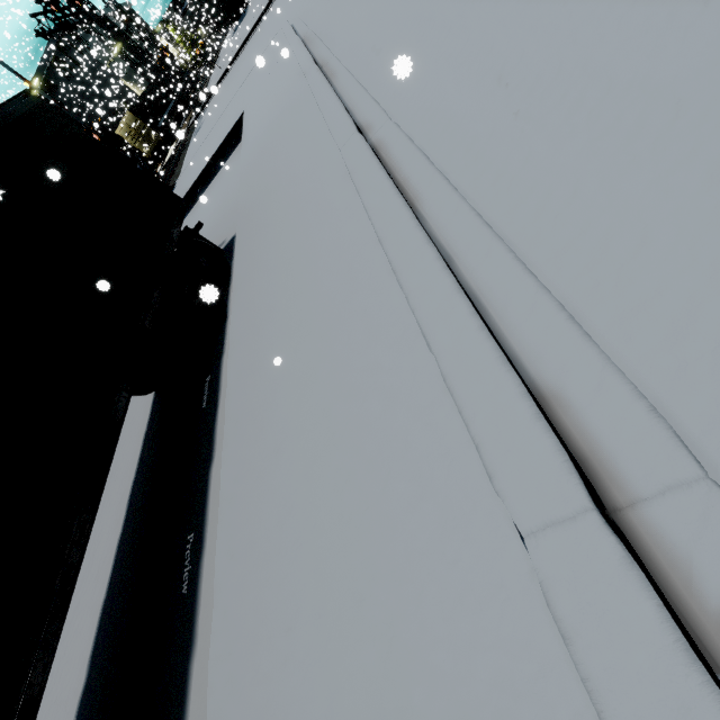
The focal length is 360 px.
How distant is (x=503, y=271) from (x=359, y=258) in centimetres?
145

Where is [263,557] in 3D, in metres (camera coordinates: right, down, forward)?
(-0.71, 1.47, 2.68)

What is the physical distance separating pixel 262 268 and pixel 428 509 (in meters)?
4.17

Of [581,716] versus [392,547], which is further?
[392,547]

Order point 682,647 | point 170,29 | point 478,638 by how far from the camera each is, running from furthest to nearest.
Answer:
point 170,29 > point 478,638 > point 682,647

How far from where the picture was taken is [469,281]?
264 centimetres

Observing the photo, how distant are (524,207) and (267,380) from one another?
2767mm

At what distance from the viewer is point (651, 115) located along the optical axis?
2.29 metres

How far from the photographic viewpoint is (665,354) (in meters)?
1.73

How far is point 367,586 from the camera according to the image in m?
2.01

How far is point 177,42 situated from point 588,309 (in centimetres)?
11082

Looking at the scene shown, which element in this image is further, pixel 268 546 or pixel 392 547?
pixel 268 546

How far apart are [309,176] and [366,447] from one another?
14.7ft

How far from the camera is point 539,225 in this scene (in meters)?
2.53

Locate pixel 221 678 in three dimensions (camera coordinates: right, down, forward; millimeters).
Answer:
(-961, 2206, 2490)

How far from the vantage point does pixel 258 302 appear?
15.4 ft

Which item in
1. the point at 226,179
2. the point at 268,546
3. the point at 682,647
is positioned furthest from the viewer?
the point at 226,179

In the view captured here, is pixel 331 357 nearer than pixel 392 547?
No

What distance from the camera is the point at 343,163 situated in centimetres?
462

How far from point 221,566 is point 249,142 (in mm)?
10089

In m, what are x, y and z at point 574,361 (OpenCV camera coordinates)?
(1.15, 0.01, 1.94)

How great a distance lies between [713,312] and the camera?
1681 mm

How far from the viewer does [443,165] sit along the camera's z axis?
360 cm
